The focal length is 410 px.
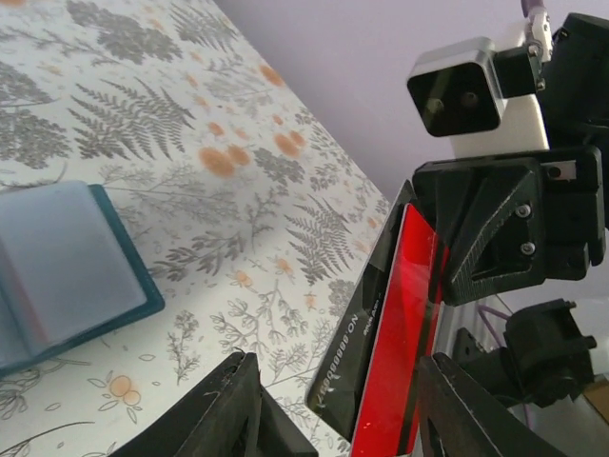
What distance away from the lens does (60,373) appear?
0.237 metres

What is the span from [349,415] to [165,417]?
0.067 metres

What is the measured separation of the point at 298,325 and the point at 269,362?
2.15 inches

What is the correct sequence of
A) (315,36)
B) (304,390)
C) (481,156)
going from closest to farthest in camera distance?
1. (481,156)
2. (304,390)
3. (315,36)

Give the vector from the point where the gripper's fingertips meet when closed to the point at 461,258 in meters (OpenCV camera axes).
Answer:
(0.060, -0.021, 0.081)

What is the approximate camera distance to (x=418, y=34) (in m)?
0.652

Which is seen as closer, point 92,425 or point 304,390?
point 92,425

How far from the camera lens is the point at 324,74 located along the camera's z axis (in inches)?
29.00

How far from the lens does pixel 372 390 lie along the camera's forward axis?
0.412 ft

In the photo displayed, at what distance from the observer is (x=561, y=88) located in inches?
9.56

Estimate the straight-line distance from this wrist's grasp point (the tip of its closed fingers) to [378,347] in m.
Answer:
0.036

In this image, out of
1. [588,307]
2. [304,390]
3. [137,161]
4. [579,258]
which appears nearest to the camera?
[579,258]

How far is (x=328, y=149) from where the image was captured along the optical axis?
2.142 feet

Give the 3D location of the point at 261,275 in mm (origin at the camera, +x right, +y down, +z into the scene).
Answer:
(-39, 43, 384)

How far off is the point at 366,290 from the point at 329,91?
2.205ft

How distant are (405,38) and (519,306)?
0.517 metres

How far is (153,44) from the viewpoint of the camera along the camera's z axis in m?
0.499

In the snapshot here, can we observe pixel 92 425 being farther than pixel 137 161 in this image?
No

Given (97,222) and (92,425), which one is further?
(97,222)

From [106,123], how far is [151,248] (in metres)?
0.130

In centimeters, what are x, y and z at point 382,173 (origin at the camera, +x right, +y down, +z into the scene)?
(14.5, -10.1, 75.6)

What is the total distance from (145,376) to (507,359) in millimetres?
374

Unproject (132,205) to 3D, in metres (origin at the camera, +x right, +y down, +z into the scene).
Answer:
(-0.137, -0.019, 0.339)

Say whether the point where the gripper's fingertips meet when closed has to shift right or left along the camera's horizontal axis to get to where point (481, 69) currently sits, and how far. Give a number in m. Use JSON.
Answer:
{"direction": "right", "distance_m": 0.076}

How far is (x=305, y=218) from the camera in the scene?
0.492 m

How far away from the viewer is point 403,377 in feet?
0.467

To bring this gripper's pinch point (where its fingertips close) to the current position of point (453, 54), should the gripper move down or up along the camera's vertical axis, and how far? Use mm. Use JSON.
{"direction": "up", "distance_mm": 120}
